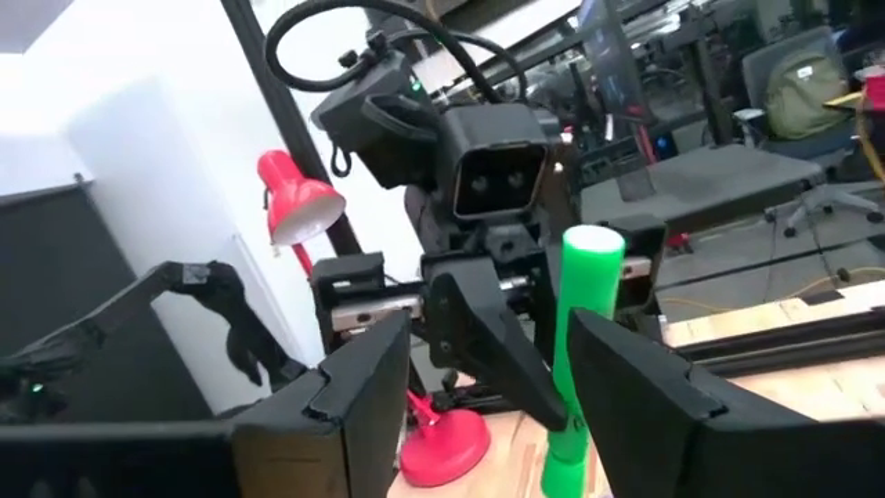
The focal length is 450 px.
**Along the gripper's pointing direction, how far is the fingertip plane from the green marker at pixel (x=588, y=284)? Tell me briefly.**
30 mm more.

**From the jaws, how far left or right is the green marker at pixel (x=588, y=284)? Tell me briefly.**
Estimate: 32 mm to the right.

